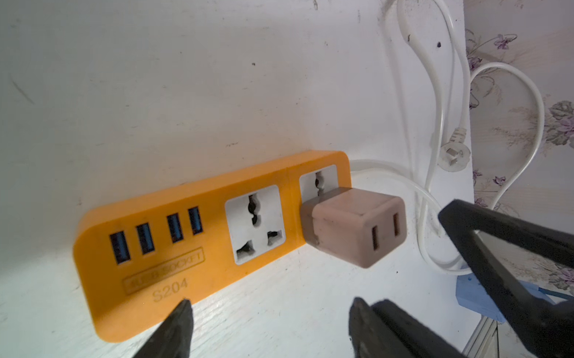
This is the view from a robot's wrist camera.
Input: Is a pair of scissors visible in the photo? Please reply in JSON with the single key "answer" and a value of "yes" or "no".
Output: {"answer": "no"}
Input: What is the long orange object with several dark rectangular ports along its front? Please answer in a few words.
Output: A power strip
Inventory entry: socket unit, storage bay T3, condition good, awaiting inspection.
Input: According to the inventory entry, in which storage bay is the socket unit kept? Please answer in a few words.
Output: Bay T3
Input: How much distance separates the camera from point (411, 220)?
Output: 11.8 inches
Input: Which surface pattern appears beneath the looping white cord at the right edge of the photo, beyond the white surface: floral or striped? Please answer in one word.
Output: Floral
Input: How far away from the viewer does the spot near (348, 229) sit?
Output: 4.9 inches
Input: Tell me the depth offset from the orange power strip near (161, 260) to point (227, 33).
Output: 1.6 inches
